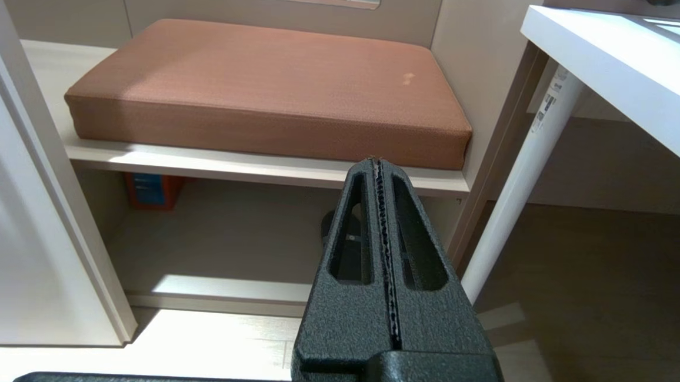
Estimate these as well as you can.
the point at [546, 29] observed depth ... 416 mm
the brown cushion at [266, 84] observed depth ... 672 mm
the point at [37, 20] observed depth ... 878 mm
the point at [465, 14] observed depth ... 719 mm
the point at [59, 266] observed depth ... 623 mm
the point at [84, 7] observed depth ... 863 mm
